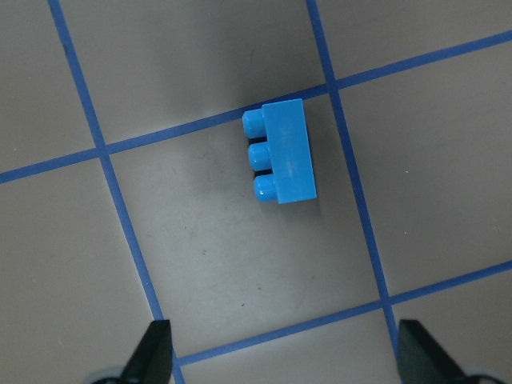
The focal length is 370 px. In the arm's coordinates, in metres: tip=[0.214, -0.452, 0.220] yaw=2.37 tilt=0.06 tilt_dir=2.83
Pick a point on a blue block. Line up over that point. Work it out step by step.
Blue block: at (285, 155)
Where the gripper would land: (259, 229)
Gap right in the picture ≈ 0.024 m
Gap up in the picture ≈ 0.077 m
Picture right, in the arm's axes = (cos(yaw), sin(yaw)) = (cos(2.37), sin(2.37)) = (-0.717, 0.697)
Picture up, in the arm's axes = (-sin(yaw), cos(yaw)) = (-0.697, -0.717)
Move = gap right × picture right + gap up × picture up = 0.024 × (-0.717, 0.697) + 0.077 × (-0.697, -0.717) = (-0.071, -0.038) m
New position = tip + move = (0.214, -0.452) + (-0.071, -0.038) = (0.143, -0.490) m
Length of the move = √((-0.071)² + (-0.038)²) = 0.081 m
Lined up already (within 0.02 m)? 0.081 ≥ 0.02, so no
